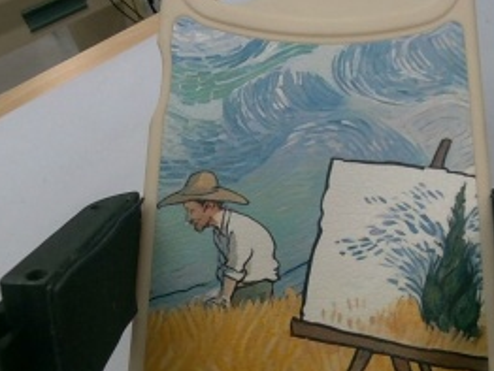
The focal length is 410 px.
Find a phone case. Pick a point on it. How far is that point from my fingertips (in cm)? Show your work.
Where the fingertips would meet: pixel (305, 215), depth ≈ 11.4 cm
Phone case: pixel (313, 198), depth ≈ 8.3 cm
Forward = object depth − fingertip depth = 8.3 − 11.4 = -3.1 cm
Right of the fingertips ≈ -0.1 cm
Down from the fingertips ≈ -0.5 cm
Total distance = √(forward² + right² + down²) = √((-3.1)² + (-0.1)² + (-0.5)²) = 3.1 cm
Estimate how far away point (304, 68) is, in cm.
8.8
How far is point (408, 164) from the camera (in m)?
0.08
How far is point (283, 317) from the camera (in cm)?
7.9
